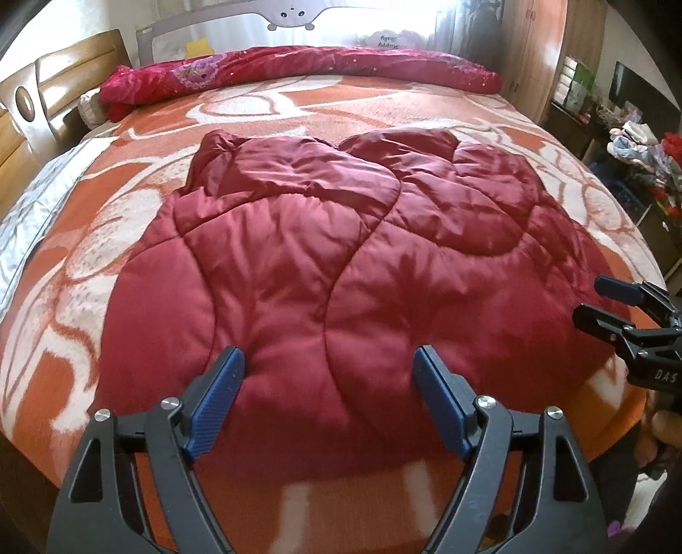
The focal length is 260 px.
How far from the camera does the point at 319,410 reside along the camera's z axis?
99mm

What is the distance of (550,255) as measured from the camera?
145mm

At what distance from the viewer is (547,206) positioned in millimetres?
189

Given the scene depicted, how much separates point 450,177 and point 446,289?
117 mm

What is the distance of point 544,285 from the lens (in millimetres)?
128

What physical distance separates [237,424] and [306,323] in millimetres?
56

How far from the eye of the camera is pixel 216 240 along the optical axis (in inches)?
5.83

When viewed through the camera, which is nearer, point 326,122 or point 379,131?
point 379,131

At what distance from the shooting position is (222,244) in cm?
14.6

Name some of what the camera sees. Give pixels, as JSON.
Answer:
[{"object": "bed", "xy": [64, 341]}]

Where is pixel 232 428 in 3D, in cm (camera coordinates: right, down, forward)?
(-4.2, 6.5, 9.5)

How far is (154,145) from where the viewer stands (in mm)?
444

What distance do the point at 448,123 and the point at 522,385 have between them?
23.90 inches

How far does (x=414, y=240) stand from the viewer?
14.3cm

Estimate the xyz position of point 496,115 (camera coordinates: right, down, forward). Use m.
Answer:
(0.549, -0.535, 0.599)

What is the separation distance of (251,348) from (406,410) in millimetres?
74

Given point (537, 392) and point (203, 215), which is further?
point (203, 215)
